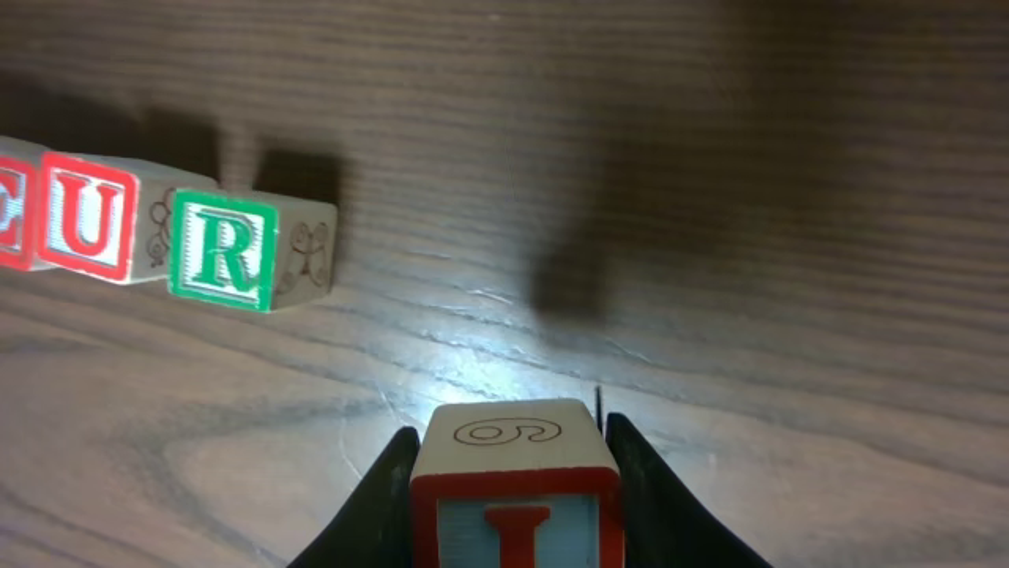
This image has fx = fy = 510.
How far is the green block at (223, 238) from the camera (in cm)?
13.0
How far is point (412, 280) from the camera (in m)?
0.151
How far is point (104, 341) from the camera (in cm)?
17.4
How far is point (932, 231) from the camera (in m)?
0.126
